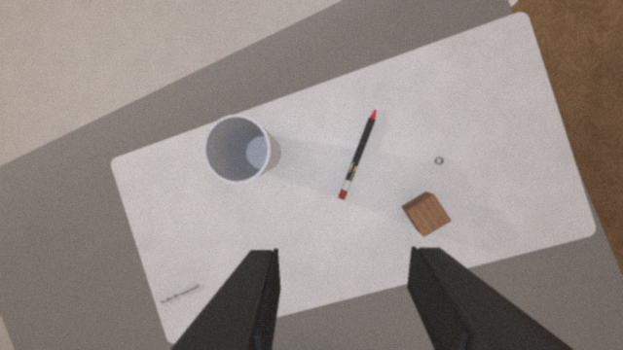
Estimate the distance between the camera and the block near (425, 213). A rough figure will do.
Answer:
0.33 m.
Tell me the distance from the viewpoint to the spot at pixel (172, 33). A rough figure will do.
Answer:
1.12 m.
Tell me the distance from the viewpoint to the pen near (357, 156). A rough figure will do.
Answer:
0.36 m.
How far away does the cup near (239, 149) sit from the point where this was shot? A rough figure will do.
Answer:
0.37 m.
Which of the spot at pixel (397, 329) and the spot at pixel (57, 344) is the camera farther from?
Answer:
The spot at pixel (57, 344).
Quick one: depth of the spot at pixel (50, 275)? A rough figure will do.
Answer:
0.44 m.
